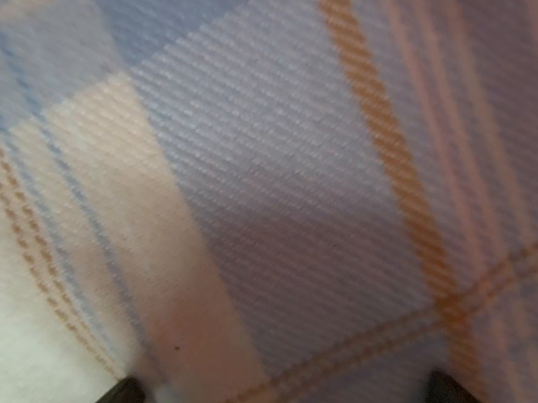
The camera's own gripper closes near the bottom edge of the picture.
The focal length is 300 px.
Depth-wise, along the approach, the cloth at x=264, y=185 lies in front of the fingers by 3.0cm.
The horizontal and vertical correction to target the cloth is 0.6cm left and 5.4cm up.
